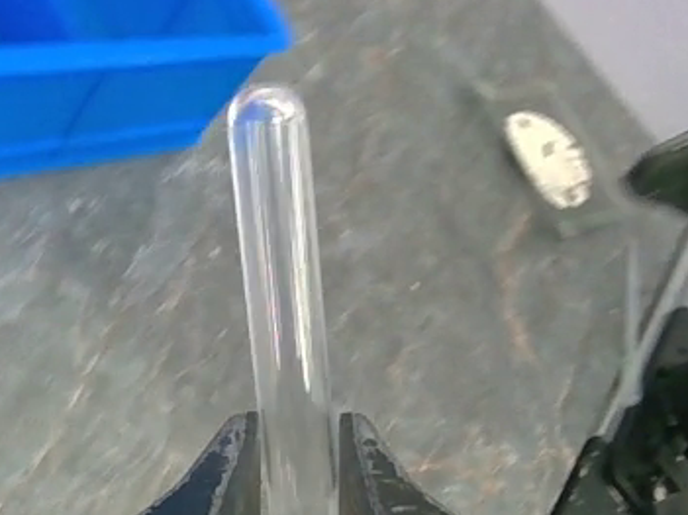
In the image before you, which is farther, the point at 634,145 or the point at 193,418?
the point at 634,145

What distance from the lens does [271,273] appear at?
0.442 ft

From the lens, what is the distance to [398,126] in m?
0.554

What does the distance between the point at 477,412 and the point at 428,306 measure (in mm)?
66

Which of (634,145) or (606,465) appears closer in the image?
(606,465)

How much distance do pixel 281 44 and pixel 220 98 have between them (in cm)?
4.4

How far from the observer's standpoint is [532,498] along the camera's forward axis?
0.467 metres

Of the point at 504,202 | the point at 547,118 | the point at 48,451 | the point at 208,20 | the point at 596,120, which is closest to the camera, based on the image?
the point at 48,451

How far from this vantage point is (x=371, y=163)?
52.0 cm

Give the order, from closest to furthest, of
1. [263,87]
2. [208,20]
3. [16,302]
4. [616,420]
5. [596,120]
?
1. [16,302]
2. [208,20]
3. [263,87]
4. [616,420]
5. [596,120]

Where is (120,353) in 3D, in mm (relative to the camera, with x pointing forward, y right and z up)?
(358, -96, -42)

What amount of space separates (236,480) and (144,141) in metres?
0.319

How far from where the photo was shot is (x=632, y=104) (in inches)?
31.07

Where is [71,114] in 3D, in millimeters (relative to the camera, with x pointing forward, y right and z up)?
(349, -112, 58)

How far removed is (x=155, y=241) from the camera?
0.398 meters

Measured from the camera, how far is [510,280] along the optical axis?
0.548 metres

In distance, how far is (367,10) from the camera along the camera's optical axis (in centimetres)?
59.5

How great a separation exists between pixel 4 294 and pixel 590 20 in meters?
0.607

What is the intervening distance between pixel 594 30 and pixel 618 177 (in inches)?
6.24

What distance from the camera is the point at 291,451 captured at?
0.486ft

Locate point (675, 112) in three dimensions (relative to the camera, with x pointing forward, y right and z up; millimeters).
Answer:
(781, 295, 128)

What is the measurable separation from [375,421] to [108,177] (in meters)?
0.177

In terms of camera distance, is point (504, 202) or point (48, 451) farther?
point (504, 202)
